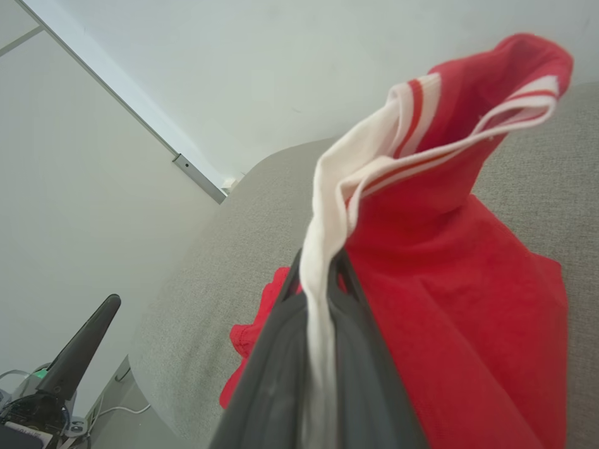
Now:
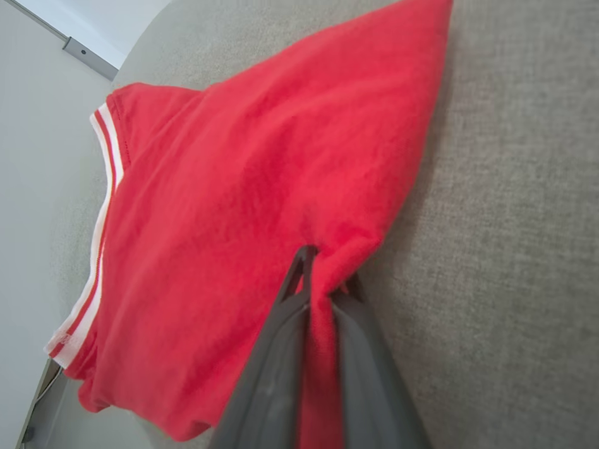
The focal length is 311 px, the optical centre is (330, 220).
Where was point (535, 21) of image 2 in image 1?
[528, 243]
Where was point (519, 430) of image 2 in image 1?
out of view
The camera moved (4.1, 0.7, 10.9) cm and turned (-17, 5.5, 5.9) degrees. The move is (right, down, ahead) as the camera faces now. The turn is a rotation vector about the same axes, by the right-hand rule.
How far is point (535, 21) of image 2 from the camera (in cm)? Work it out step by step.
Match in image 1: (528, 243)
Lens distortion: too large to triangulate
Depth by eye ≈ 10.0 cm
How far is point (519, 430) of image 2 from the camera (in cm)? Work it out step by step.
Match in image 1: out of view, so can't triangulate
Depth by eye ≈ 7.3 cm
